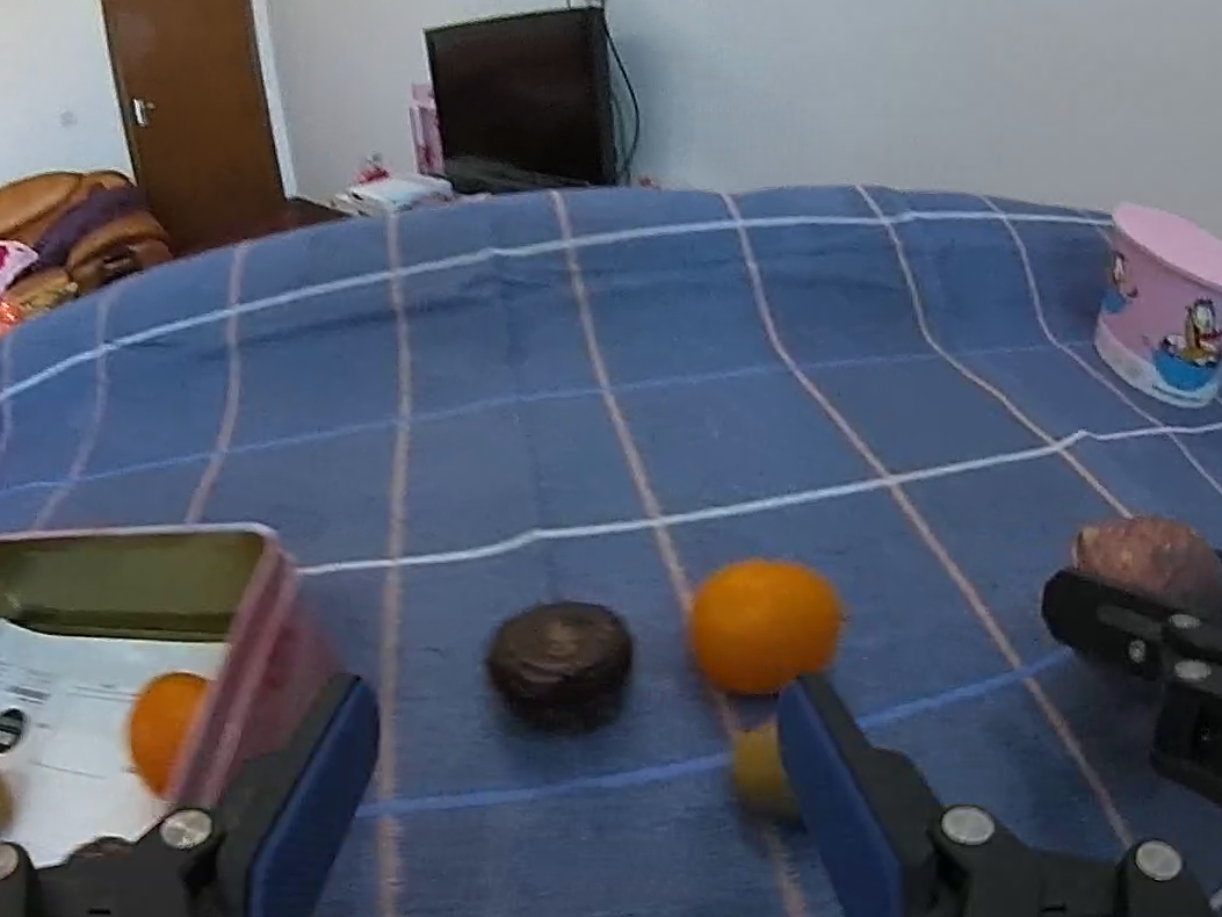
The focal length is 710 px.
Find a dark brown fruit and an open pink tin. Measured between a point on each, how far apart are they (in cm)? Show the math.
Dark brown fruit: pixel (558, 664), depth ≈ 16.6 cm
Open pink tin: pixel (266, 627), depth ≈ 15.6 cm
Gap across the image ≈ 7.0 cm
Depth gap = 16.6 - 15.6 = 1.0 cm
Total distance = √(gap across the image² + depth gap²) = √(7.0² + 1.0²) = 7.1 cm
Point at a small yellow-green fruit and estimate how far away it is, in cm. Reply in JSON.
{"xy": [759, 769], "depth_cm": 14.4}
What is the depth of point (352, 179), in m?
3.024
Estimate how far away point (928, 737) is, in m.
0.161
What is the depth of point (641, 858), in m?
0.144
